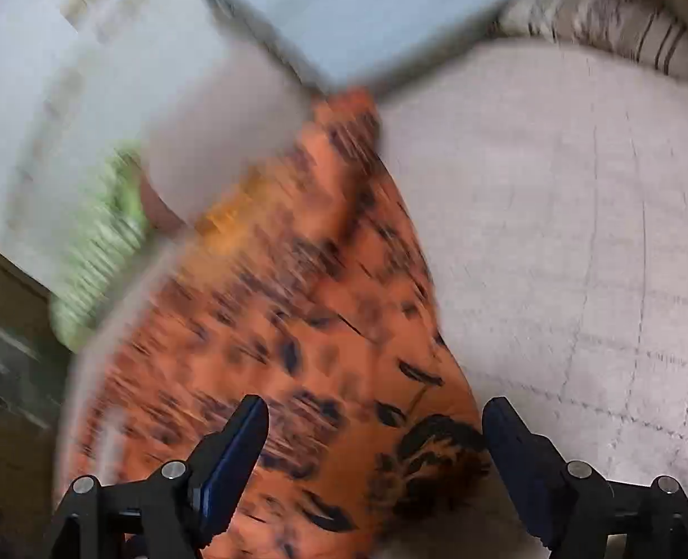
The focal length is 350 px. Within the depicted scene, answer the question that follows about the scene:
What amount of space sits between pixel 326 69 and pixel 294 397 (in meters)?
0.431

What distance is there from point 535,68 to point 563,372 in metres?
0.394

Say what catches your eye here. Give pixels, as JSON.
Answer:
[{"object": "dark cuff", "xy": [432, 461]}]

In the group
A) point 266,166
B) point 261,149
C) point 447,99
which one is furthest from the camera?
point 261,149

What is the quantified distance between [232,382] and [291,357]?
71 millimetres

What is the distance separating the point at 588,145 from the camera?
249 millimetres

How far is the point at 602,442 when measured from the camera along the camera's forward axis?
0.473 ft

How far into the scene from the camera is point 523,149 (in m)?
0.291

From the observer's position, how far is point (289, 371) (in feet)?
0.803

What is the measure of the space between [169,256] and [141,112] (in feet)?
1.534

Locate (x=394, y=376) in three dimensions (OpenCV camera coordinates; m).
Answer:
(0.031, 0.060, 0.208)

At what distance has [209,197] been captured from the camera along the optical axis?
675mm

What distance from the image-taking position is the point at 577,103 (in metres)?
0.280

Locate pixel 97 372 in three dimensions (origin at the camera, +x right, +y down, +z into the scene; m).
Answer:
(-0.578, 0.199, 0.633)

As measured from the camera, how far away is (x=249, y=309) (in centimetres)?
30.6

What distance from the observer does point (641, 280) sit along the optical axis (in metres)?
0.169

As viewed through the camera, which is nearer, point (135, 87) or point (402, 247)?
point (402, 247)

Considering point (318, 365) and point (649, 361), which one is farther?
point (318, 365)
